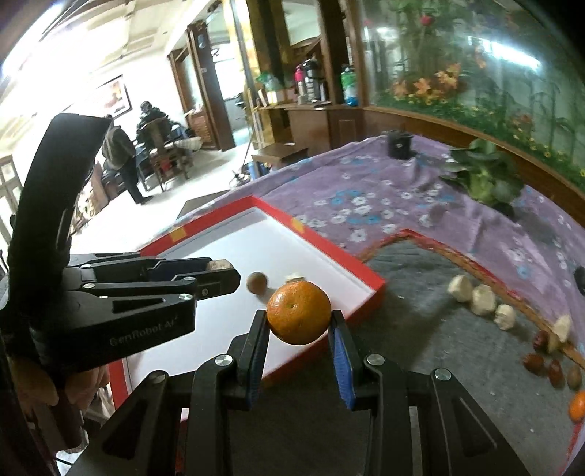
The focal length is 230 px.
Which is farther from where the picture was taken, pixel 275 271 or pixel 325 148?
pixel 325 148

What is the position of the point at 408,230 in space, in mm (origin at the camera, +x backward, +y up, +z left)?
(-267, 38, -149)

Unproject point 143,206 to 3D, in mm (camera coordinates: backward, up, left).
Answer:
(-2439, 713, 2006)

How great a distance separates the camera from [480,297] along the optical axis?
167mm

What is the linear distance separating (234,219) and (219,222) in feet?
0.079

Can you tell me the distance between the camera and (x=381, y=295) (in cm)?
19.2

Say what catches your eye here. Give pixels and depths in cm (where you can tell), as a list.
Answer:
- small orange (578, 405)
- grey mat (420, 293): 20.4 cm

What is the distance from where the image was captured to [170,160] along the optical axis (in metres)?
2.711

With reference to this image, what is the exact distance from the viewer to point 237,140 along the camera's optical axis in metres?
3.518

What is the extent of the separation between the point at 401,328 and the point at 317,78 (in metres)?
1.907

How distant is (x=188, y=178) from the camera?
274.1 centimetres

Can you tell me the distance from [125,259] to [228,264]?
0.082m

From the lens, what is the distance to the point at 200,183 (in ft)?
8.199

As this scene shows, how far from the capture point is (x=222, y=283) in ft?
0.489

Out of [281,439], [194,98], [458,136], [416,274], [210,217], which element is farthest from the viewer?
[194,98]

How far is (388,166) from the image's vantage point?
0.427m

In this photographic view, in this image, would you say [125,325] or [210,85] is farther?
[210,85]

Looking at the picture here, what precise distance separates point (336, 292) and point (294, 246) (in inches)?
3.42
